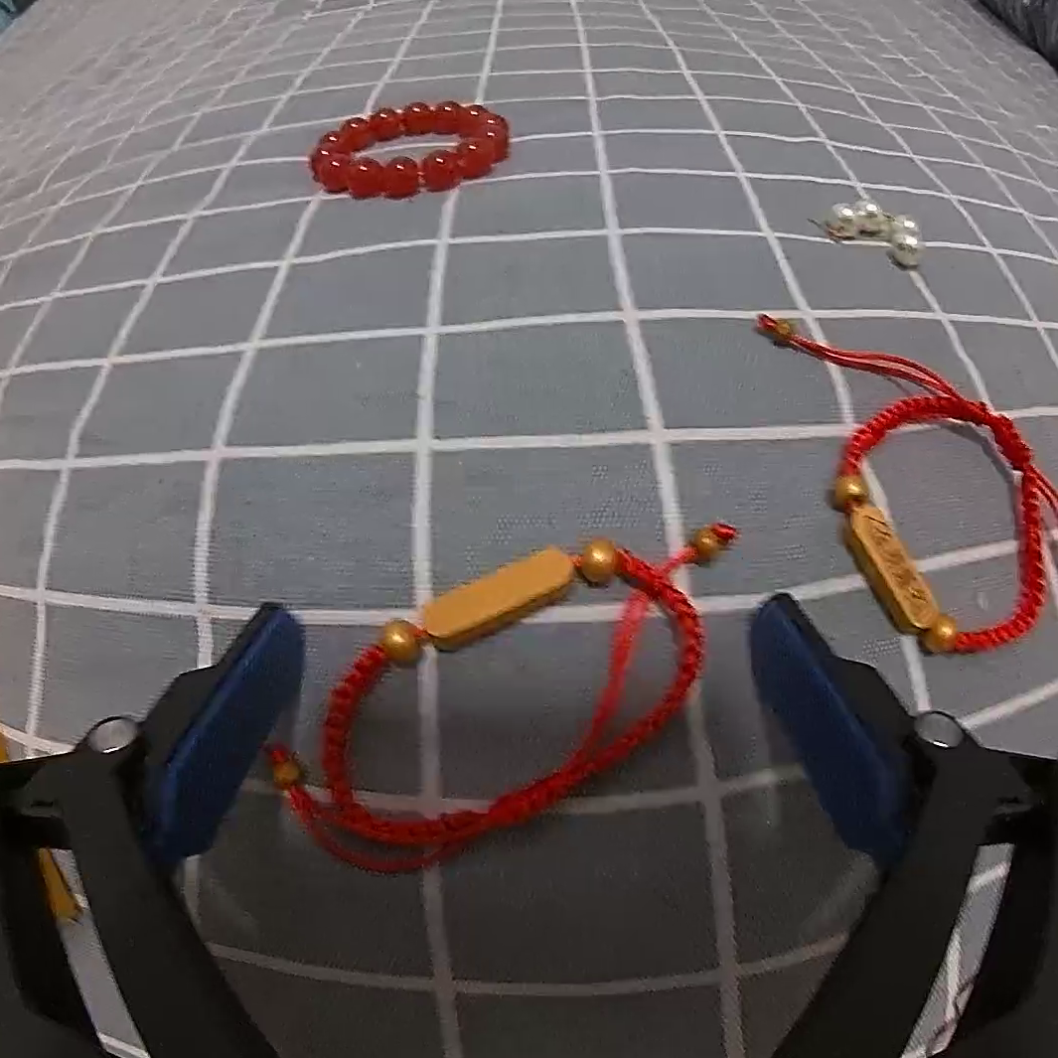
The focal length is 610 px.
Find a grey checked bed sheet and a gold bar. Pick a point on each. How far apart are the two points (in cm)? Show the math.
Grey checked bed sheet: pixel (222, 386), depth ≈ 14.4 cm
Gold bar: pixel (492, 602), depth ≈ 10.7 cm
Gap in the image plane ≈ 8.4 cm
Depth gap = 14.4 - 10.7 = 3.7 cm
Total distance = √(gap in the image plane² + depth gap²) = √(8.4² + 3.7²) = 9.2 cm
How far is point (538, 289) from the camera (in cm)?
15.7
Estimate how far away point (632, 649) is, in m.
0.107
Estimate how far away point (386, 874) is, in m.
0.087
